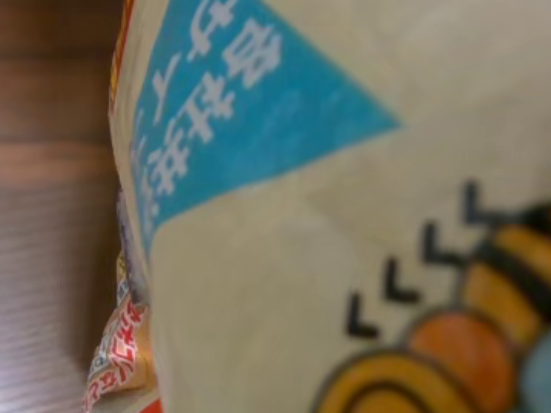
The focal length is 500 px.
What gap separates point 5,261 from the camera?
18.1 cm

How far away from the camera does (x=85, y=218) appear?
0.195 metres

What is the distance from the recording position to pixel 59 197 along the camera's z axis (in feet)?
0.619

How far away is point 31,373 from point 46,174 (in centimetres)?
8.0

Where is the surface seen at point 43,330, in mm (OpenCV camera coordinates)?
(-92, 49, 193)

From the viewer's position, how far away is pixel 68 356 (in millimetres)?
200

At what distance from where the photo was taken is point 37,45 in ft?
0.579

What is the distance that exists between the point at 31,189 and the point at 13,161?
0.040 ft

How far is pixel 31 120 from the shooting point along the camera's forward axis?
0.179 metres

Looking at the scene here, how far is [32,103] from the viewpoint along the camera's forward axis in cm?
17.9

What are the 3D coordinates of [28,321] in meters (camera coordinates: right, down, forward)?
(-0.096, 0.045, 0.189)

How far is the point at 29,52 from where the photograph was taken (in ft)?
0.576

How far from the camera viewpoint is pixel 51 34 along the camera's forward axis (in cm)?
17.8

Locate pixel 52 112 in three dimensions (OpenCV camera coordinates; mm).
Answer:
(-84, -35, 183)
